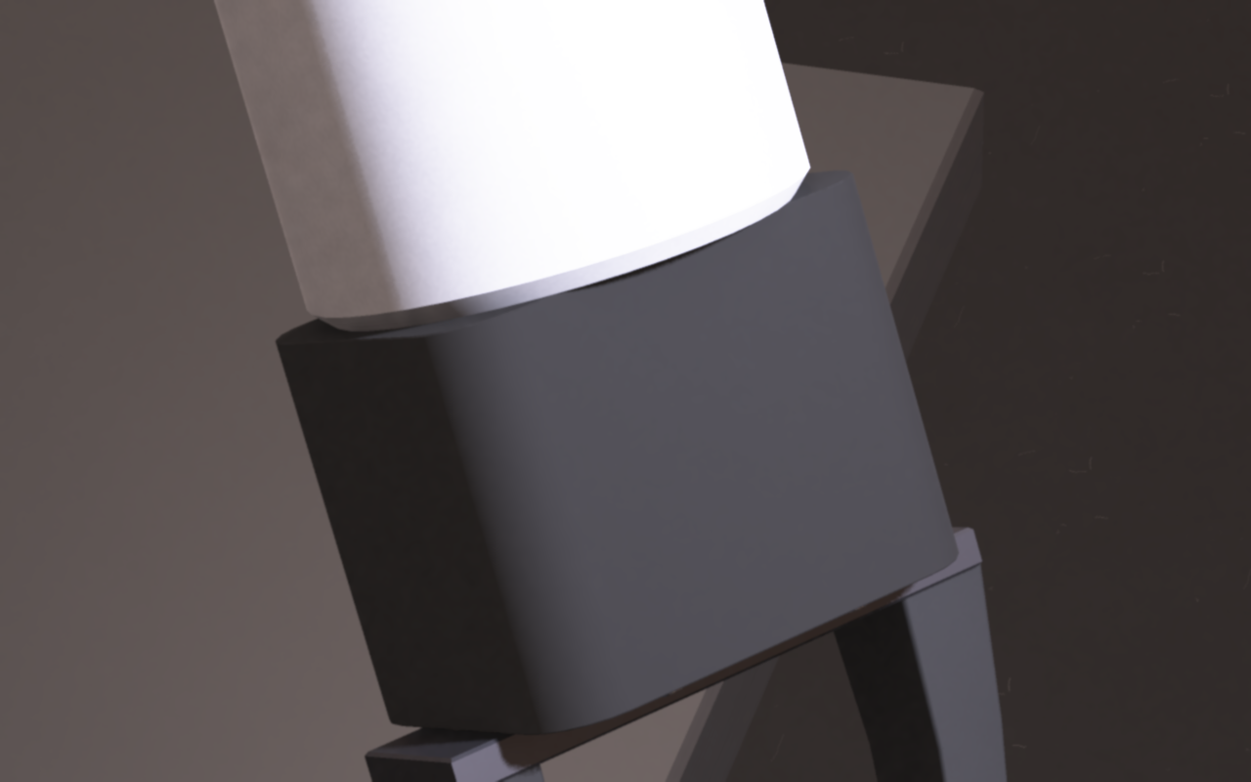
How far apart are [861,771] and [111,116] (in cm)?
129.4

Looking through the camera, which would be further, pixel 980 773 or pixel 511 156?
pixel 980 773

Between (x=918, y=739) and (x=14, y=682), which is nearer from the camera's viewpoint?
(x=918, y=739)

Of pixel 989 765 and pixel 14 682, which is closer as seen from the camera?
pixel 989 765

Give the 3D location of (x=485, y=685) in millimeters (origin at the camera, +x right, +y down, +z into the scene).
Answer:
(-20, 41, 709)

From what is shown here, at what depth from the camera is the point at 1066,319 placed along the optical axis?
276.0cm

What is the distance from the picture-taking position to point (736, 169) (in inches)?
27.61

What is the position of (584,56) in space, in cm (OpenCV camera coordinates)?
(-0.5, -4.5, 68.8)

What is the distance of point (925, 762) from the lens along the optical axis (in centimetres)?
75.7

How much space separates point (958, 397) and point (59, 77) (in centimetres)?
152.6

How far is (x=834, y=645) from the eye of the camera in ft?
8.282

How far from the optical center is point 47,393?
109.9 centimetres

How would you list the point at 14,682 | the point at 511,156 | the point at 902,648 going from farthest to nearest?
1. the point at 14,682
2. the point at 902,648
3. the point at 511,156

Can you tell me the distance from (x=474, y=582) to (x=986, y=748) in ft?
0.320

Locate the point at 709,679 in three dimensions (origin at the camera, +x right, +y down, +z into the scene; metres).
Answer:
(0.012, 0.041, 0.727)

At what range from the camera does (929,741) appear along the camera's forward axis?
75.5cm

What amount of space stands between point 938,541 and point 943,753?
0.129 feet

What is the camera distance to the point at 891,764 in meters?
0.765

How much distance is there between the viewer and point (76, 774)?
99.1cm

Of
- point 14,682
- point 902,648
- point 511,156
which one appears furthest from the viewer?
point 14,682

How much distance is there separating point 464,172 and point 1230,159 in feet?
7.328

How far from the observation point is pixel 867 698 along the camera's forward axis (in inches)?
30.10

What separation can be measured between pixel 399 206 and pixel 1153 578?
74.72 inches
